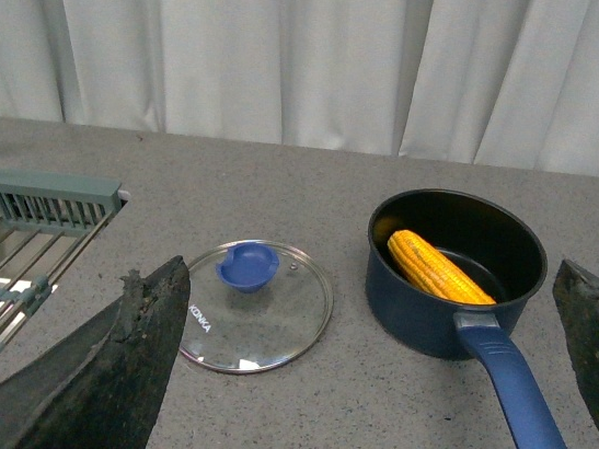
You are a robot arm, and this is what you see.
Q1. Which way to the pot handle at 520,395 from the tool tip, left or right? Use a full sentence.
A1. The pot handle at 520,395 is positioned to the gripper's right.

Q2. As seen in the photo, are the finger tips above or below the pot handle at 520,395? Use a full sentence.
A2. In the photo, the finger tips are above the pot handle at 520,395.

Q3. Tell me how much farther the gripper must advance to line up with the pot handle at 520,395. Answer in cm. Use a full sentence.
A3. In the pointing direction, the distance still to close between the jaws and the pot handle at 520,395 is 9 cm.

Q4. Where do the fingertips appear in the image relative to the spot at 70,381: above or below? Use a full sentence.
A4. In the image, the fingertips are above the spot at 70,381.

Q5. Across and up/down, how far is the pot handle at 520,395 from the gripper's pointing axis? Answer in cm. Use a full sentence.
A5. To line the gripper up with the pot handle at 520,395 in its own frame, it should move 11 cm right and 18 cm down.

